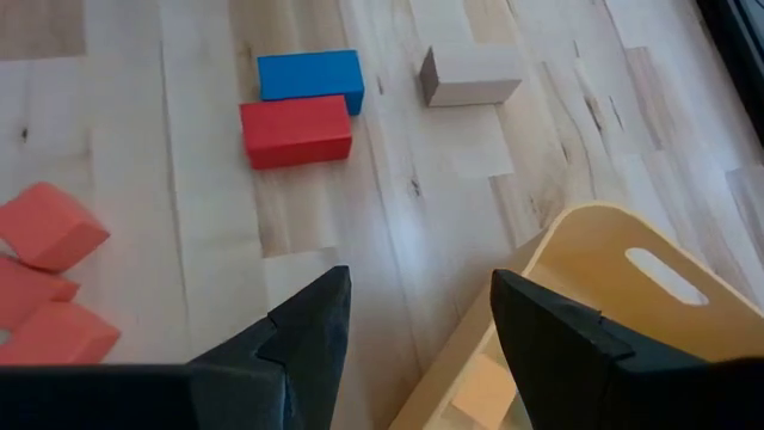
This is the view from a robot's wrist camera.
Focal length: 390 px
hmm, the blue block at (x=322, y=73)... left of my hand or right? Left, that's it.
how to center the jaws on the small plain wooden block at (x=470, y=75)? left or right, up or down, how much The move is 1.7 inches right and 2.1 inches up.
State the up/down offset of the salmon-red block at (x=299, y=127) from the gripper's pointing line in the gripper's own frame. A correction of 1.0 inches up.
Does the salmon-red block at (x=299, y=127) lie left or right of the jaws? Left, no doubt.
Measure how far the blue block at (x=322, y=73) sits above or below the gripper's centerline in the wrist view. Offset is 2.2 inches up.
Project the fingertip-to-salmon-red block at (x=299, y=127) vector onto the approach axis: how long is it? Roughly 5.0 inches ahead of the tips.
What's the approach-axis offset to the small plain wooden block at (x=470, y=75) from the fingertips? 6.7 inches forward.
